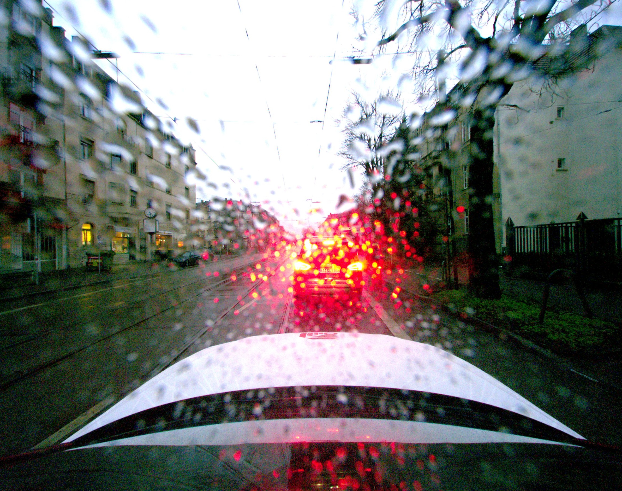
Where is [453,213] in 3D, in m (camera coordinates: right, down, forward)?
(4.08, -0.88, 6.89)

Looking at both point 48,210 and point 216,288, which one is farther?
point 48,210

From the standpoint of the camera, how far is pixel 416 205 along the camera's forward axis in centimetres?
2276

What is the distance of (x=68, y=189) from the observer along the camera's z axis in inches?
689

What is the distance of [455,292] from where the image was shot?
6427 millimetres

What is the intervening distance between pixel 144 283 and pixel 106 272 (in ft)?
22.8

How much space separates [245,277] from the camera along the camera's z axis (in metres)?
11.5

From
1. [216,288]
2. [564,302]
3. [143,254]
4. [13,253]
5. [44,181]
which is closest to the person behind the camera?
[564,302]

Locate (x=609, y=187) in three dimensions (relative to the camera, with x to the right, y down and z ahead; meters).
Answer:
(19.54, -3.73, 15.47)

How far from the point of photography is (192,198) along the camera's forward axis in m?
37.3

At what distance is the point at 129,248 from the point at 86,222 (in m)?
5.74

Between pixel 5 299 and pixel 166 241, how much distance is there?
77.2 feet

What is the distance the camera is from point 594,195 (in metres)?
16.2

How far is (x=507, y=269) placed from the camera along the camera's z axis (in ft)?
31.8

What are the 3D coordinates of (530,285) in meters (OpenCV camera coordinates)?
(6.91, 1.32, 7.47)

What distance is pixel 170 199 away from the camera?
3111 cm

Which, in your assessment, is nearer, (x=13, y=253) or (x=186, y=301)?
(x=186, y=301)

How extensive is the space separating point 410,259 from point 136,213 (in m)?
26.4

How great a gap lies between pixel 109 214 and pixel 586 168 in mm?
38200

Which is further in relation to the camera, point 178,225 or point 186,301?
point 178,225

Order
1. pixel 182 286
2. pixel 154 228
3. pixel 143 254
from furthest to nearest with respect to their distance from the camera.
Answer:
pixel 143 254 > pixel 154 228 > pixel 182 286

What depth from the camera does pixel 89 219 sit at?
19.1m

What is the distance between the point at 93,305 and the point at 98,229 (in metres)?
18.2
